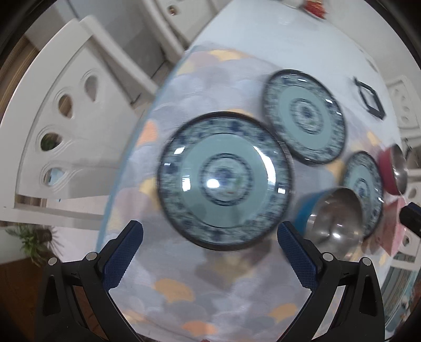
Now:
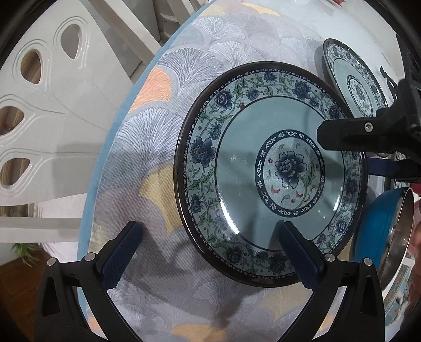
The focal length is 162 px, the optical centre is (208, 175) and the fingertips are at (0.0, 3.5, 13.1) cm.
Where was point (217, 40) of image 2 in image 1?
[186, 96]
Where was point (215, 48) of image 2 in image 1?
[184, 103]
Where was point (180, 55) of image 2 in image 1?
[162, 111]
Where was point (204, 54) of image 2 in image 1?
[176, 109]
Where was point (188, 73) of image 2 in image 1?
[166, 123]
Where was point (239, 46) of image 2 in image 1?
[199, 98]
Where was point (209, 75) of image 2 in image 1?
[177, 124]
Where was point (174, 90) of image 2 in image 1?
[157, 135]
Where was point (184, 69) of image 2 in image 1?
[164, 121]
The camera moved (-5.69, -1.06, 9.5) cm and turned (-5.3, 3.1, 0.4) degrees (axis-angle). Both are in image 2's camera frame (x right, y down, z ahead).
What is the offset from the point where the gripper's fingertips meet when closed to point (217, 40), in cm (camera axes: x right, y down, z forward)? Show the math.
In image 1: (186, 96)
Lens distortion: too large to triangulate
Estimated depth ≈ 11.6 cm
Right of the camera ≈ 0.9 cm
Down from the camera ≈ -13.1 cm
Offset = (right, down, depth) - fingertips = (0.9, -13.1, 11.6) - (0.0, 3.5, 13.1) = (0.9, -16.6, -1.5) cm
Would the fingertips close on that exact spot? no
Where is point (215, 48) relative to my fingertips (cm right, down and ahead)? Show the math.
In image 1: (184, 103)
Lens distortion: too large to triangulate
Estimated depth ≈ 11.5 cm
Right of the camera ≈ 0.6 cm
Down from the camera ≈ -11.7 cm
Offset = (right, down, depth) - fingertips = (0.6, -11.7, 11.5) - (0.0, 3.5, 13.1) = (0.6, -15.2, -1.6) cm
Would the fingertips close on that exact spot? no
